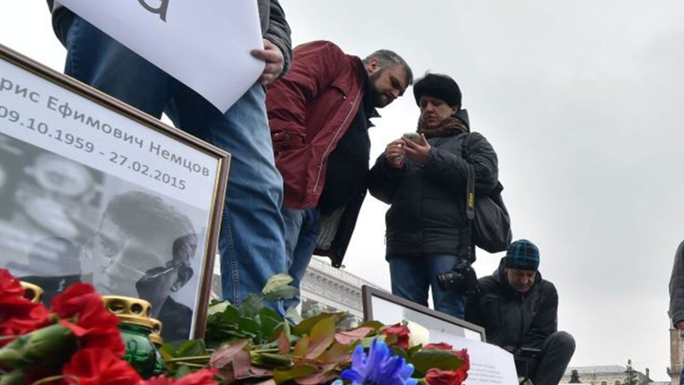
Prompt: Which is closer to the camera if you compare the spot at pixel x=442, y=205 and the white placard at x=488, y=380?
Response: The white placard at x=488, y=380.

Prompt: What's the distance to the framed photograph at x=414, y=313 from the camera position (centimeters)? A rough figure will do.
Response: Approximately 287 centimeters.

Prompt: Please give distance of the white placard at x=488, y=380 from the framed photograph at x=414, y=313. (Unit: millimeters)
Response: Approximately 219 millimeters.

